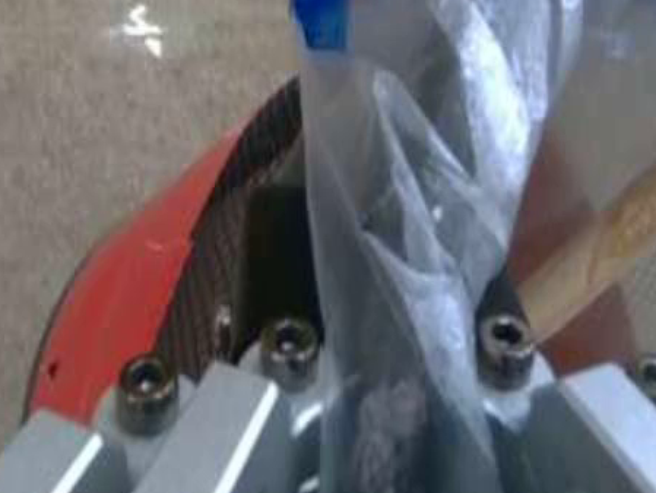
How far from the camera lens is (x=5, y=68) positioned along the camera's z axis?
0.439m

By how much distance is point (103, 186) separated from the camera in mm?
451

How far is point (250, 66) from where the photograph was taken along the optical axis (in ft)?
1.714

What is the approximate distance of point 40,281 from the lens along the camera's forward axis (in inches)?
16.56

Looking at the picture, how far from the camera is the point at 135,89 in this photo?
1.565 feet

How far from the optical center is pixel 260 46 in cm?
53.1

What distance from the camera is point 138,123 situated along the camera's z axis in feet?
1.549

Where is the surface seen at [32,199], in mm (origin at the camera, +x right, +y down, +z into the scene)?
(-181, -22, 430)

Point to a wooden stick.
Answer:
(652, 212)

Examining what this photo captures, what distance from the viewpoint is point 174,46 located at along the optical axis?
0.498m

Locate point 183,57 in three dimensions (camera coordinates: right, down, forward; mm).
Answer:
(-103, -101, 499)
